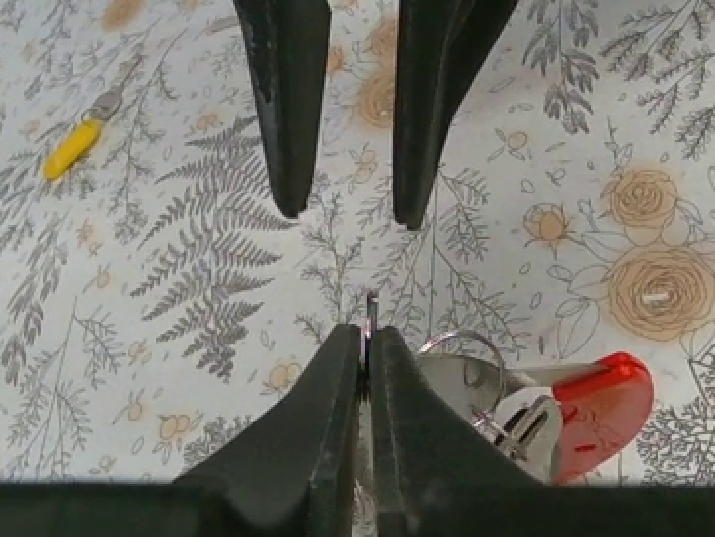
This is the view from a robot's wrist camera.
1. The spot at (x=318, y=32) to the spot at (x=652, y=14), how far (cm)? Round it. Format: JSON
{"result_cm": 23}
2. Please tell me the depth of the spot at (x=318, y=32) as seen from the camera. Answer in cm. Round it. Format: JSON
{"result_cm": 17}
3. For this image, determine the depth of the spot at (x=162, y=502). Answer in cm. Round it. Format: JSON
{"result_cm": 3}
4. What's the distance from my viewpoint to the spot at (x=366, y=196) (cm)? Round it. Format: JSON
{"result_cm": 37}
